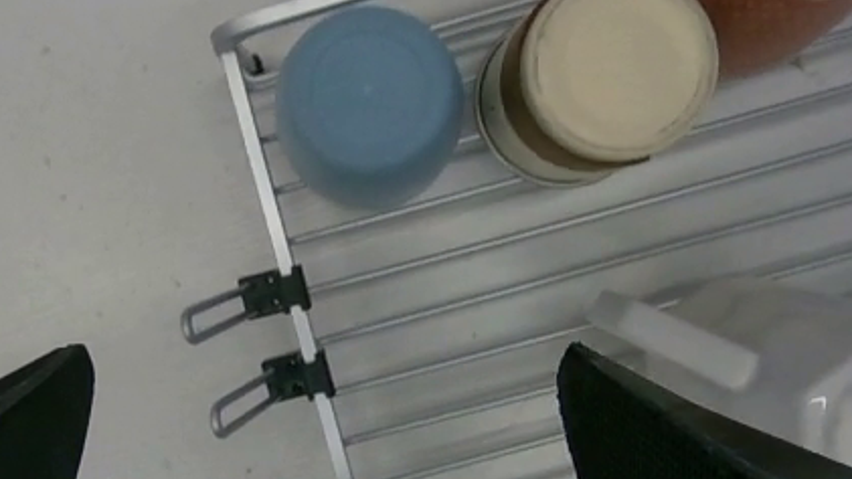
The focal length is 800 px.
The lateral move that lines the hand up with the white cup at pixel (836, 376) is 16 centimeters to the right.
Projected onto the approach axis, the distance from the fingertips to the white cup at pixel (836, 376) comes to 4 centimeters.
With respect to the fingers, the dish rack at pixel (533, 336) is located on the right.
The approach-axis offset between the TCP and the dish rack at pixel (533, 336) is 14 centimeters.
